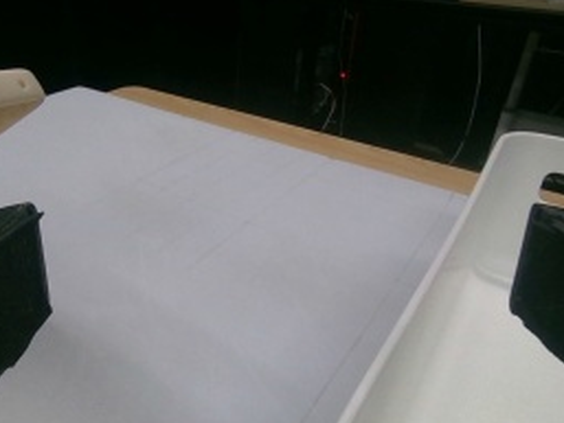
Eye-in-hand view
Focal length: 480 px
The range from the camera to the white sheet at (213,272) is 319mm.
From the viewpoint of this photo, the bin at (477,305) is 307mm away.
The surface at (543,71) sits 1559mm from the camera.
